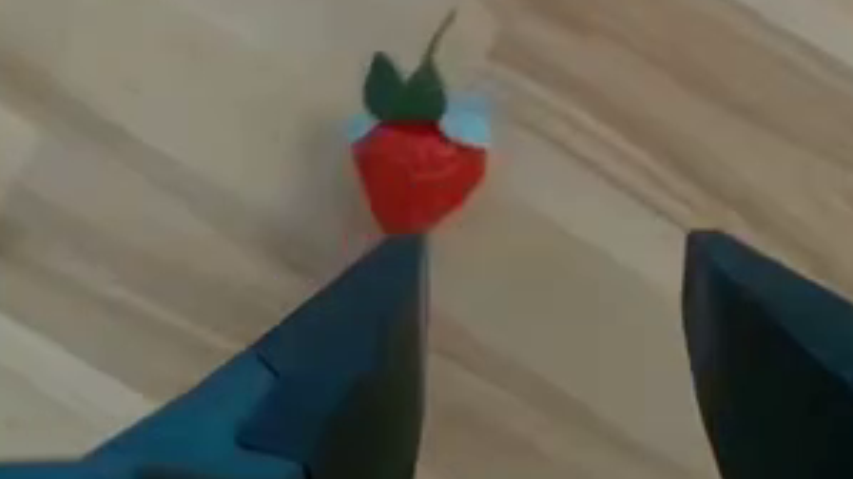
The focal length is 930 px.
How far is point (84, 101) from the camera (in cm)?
23.5
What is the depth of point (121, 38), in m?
0.237
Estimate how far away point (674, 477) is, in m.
0.240
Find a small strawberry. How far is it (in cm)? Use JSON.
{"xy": [420, 135], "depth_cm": 21.2}
